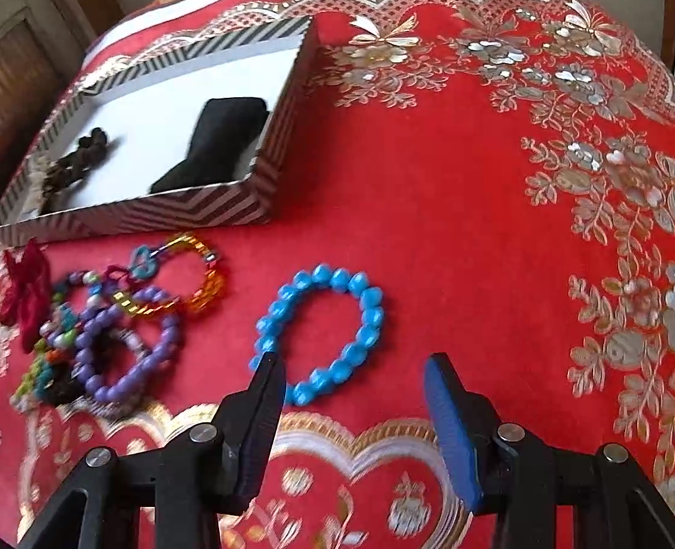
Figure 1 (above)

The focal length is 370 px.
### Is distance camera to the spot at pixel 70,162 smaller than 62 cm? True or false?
True

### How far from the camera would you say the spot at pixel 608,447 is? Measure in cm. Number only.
6.3

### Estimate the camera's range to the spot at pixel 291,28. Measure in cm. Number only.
29.2

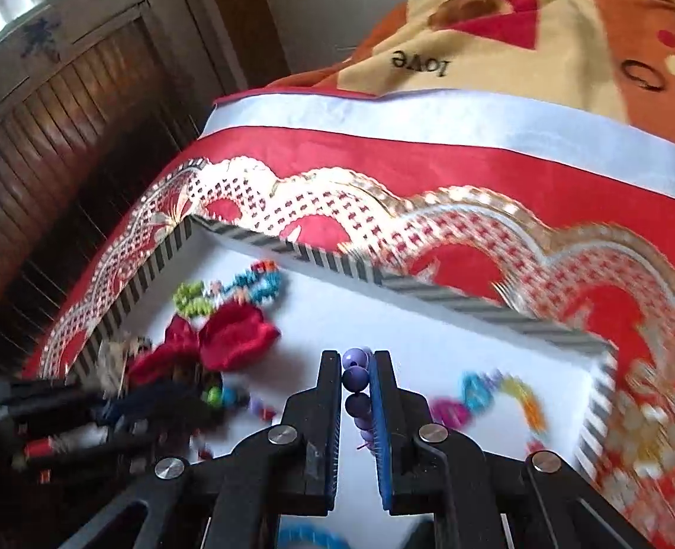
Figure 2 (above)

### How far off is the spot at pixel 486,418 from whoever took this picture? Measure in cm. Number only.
18.2

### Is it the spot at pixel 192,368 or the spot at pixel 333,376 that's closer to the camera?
spot at pixel 333,376

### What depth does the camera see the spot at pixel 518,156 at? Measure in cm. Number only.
22.7

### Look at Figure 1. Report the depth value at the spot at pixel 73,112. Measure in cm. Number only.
34.4

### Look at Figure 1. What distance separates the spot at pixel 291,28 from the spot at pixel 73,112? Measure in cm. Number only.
30.1

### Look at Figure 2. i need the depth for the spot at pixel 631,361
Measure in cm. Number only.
17.3

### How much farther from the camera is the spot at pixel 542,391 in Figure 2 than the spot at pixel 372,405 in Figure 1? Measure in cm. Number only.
3.4

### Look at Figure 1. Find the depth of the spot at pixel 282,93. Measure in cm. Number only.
21.3

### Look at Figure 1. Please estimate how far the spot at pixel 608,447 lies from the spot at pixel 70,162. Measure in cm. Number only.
43.9

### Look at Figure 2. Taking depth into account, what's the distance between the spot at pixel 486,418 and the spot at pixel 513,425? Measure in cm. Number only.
1.7

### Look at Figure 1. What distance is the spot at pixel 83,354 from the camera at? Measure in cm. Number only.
16.3

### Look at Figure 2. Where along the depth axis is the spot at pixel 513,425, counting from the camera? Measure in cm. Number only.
17.5

